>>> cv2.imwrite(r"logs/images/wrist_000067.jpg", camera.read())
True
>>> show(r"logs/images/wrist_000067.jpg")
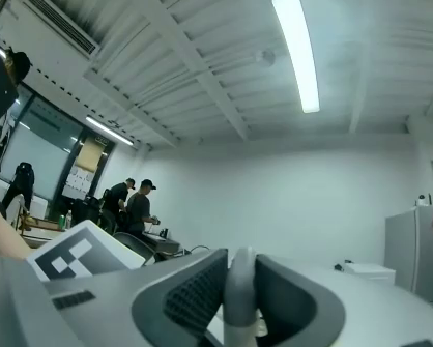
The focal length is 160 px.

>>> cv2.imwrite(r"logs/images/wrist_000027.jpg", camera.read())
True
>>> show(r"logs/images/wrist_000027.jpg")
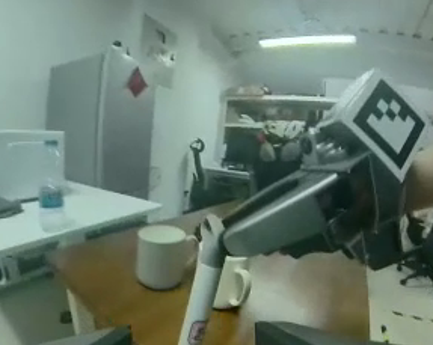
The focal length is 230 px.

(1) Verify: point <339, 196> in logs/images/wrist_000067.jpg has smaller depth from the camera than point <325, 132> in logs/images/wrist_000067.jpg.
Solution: yep
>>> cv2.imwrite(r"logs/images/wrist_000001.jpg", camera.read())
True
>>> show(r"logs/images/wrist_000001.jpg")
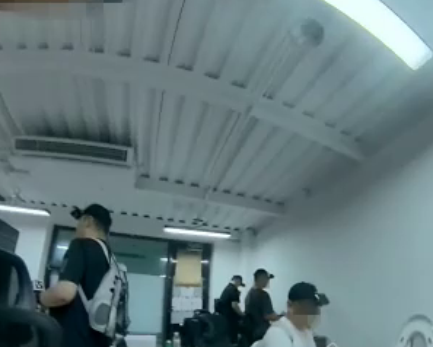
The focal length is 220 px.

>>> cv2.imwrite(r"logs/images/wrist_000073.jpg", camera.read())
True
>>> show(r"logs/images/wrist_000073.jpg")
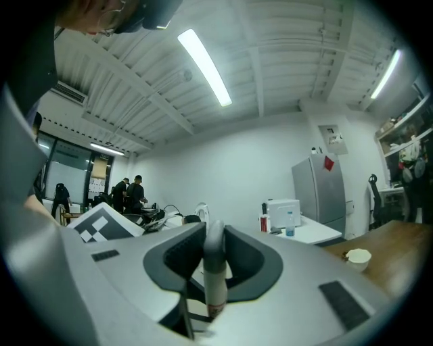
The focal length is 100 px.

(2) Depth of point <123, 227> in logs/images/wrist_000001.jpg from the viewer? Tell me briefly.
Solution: Maybe 4.3 meters.
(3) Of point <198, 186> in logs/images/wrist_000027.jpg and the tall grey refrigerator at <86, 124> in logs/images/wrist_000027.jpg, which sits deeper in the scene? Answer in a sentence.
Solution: That's point <198, 186> in logs/images/wrist_000027.jpg.
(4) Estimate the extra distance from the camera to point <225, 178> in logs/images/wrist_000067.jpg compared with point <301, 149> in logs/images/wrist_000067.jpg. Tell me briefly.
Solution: Looks like 0.6 meters.
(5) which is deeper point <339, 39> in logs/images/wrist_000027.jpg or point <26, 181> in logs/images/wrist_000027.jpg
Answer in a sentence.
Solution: Point <339, 39> in logs/images/wrist_000027.jpg sits farther back.
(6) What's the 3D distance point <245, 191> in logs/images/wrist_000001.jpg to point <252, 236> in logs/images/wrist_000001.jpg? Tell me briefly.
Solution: approx 1.4 meters
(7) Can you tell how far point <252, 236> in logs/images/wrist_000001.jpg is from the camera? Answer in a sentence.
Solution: The depth is 4.4 meters.
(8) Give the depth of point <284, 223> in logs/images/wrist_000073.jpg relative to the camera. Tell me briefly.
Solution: 0.8 meters or so.
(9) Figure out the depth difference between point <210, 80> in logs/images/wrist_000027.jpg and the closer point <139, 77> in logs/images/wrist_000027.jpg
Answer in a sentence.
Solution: That's about 1.8 meters.
